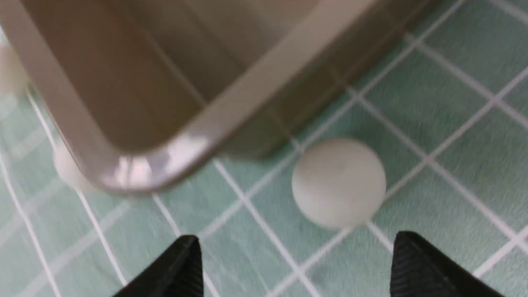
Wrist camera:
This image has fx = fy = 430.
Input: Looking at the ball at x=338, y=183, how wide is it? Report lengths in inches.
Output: ~1.6 in.
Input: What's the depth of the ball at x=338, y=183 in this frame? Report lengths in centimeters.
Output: ~18.7 cm.
